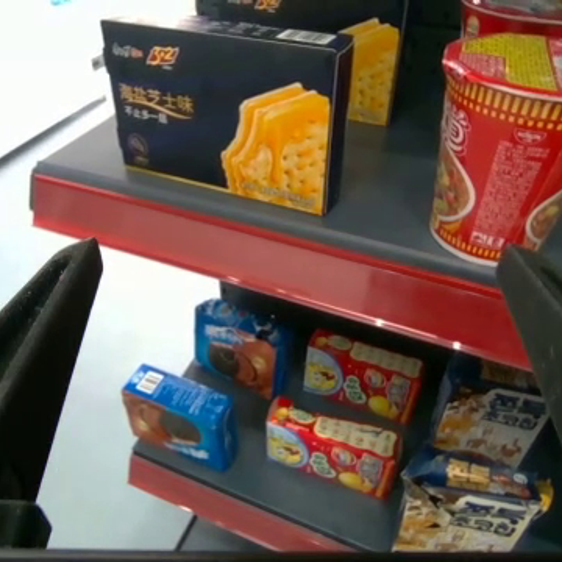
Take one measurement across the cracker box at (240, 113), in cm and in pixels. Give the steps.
Physical span ≈ 14.1 cm
Endpoints: (113, 98), (345, 126)
Span in pixels = √((345 - 113)² + (126 - 98)²) = 234 px
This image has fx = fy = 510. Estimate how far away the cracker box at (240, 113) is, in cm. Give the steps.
Distance from the camera = focal length × physical span / span in pixels = 510 × 14.1 / 234 = 30.7 cm
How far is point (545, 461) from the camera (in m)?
0.58
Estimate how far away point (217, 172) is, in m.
0.31
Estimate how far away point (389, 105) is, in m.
0.38
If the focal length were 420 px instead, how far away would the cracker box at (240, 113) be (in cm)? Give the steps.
Distance from the camera = focal length × physical span / span in pixels = 420 × 14.1 / 234 = 25.3 cm
